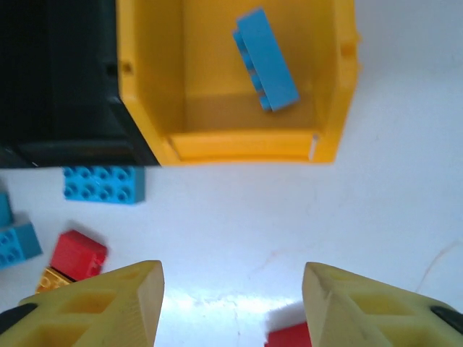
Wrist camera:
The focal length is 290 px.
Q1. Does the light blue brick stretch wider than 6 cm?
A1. No

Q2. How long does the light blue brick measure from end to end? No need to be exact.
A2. 7 cm

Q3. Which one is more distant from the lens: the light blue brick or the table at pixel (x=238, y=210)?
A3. The table

